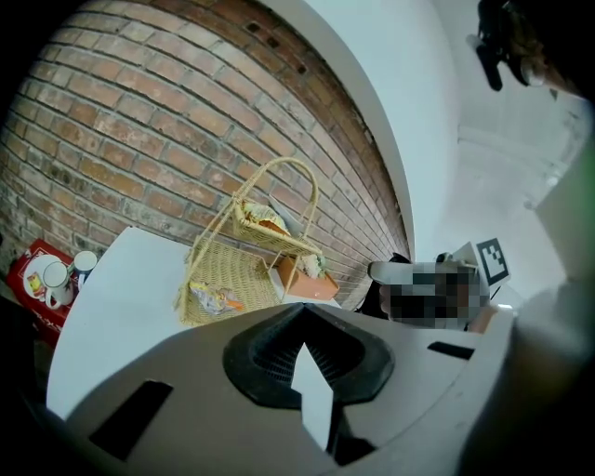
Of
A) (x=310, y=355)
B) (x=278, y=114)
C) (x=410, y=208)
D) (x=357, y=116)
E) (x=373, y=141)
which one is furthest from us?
(x=410, y=208)

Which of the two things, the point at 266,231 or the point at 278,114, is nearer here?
the point at 266,231

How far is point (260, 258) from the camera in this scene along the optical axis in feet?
1.505

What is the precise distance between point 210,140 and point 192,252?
0.895 ft

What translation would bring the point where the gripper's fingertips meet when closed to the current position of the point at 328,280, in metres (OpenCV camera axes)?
(0.124, 0.149, 0.515)

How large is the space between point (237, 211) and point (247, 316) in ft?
0.474

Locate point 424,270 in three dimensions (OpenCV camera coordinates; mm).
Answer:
(141, 38, 127)

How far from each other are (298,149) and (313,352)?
1.557 feet

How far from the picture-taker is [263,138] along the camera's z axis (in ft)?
1.091

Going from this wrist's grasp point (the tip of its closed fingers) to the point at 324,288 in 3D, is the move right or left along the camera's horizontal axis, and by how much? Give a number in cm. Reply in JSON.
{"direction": "right", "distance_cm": 9.2}

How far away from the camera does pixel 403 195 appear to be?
2.263ft

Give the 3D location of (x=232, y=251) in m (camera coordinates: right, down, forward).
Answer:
(-0.203, 0.045, 0.398)

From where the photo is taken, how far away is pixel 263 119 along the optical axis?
0.305 metres

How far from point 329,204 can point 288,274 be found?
1.069 feet

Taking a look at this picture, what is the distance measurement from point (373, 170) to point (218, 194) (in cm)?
67.0

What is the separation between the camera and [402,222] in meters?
1.123

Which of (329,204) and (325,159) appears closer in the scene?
(325,159)

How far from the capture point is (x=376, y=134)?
430mm

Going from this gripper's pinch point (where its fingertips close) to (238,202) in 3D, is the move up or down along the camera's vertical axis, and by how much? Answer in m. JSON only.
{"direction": "up", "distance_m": 0.108}

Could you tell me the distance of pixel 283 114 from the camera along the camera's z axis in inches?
12.59

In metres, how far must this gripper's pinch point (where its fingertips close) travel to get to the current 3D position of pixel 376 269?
0.101

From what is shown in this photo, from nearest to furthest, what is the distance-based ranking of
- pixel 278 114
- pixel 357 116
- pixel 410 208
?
1. pixel 278 114
2. pixel 357 116
3. pixel 410 208

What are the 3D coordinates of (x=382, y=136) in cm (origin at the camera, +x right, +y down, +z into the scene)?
(31.1, -38.0, 41.8)

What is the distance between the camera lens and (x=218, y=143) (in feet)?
0.933

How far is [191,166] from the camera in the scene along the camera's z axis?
277mm

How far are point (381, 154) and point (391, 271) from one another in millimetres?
618

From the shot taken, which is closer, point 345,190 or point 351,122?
point 351,122
